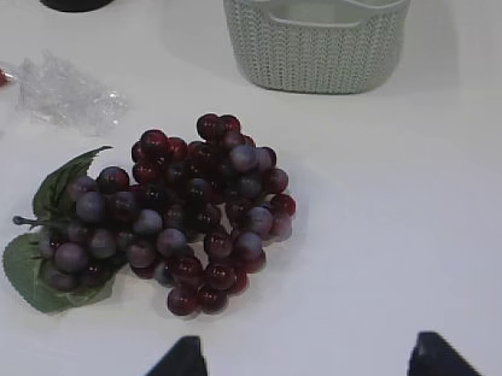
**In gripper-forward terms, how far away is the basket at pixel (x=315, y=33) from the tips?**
About 36.9 centimeters.

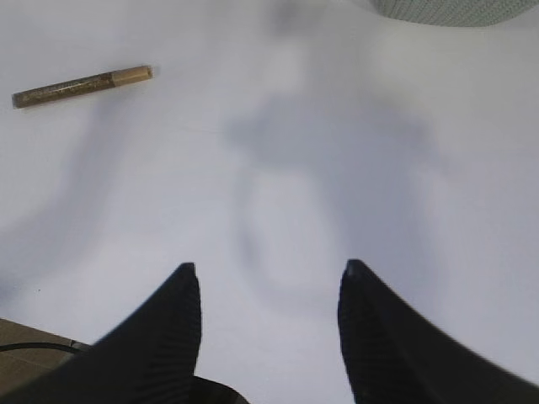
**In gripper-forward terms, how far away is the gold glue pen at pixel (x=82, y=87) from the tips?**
About 28.1 centimeters.

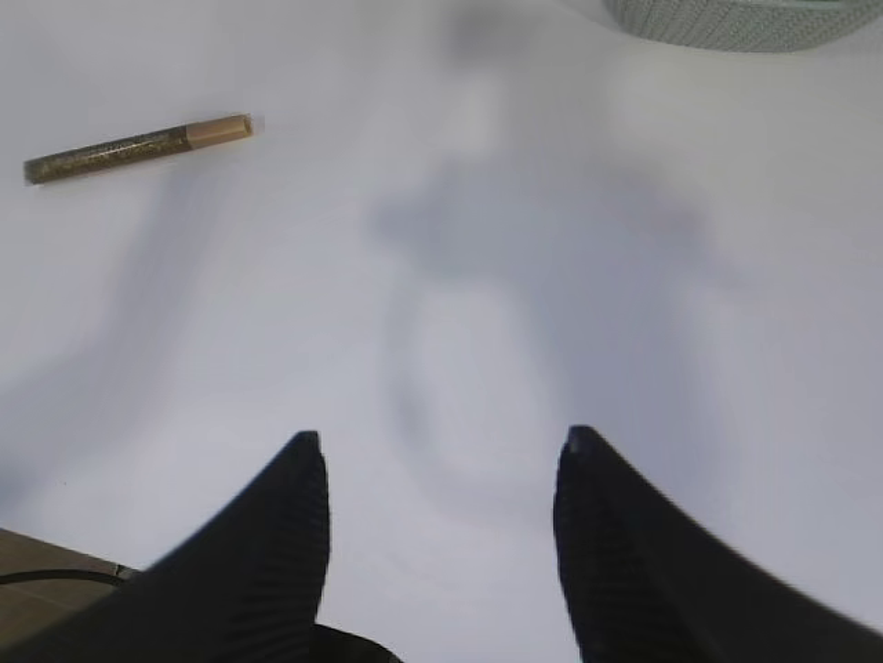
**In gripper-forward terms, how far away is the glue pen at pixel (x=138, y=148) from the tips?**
About 28.1 centimeters.

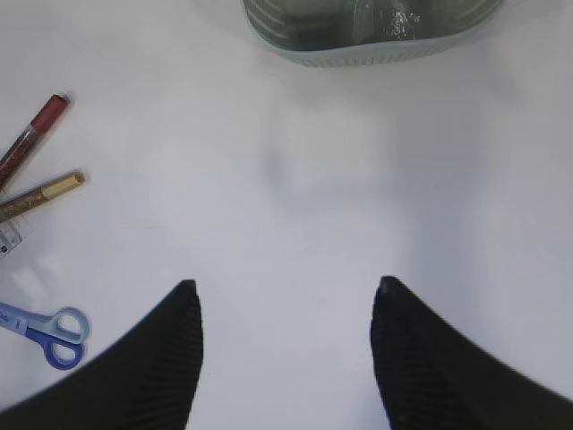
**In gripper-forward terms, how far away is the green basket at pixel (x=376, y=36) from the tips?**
About 24.5 centimeters.

